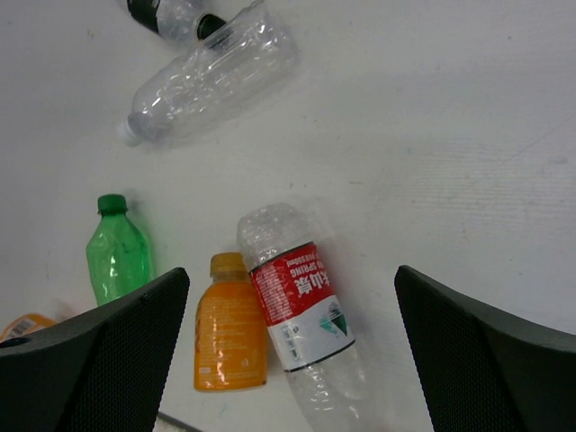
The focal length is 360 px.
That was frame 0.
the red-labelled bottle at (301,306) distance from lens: 0.265 metres
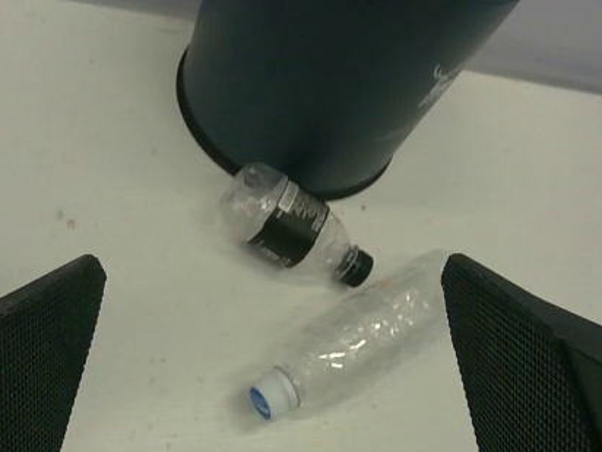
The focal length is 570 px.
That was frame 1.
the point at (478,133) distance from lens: 0.647 metres
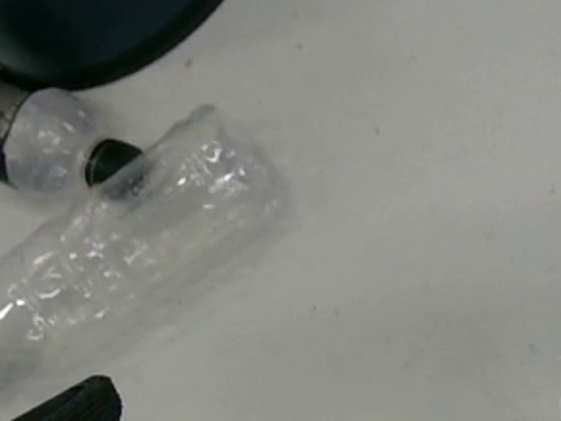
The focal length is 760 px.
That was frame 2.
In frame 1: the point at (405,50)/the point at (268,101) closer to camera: The point at (405,50)
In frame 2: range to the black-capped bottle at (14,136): 0.415 metres
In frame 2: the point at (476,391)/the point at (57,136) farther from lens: The point at (57,136)
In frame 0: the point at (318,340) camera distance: 0.259 metres
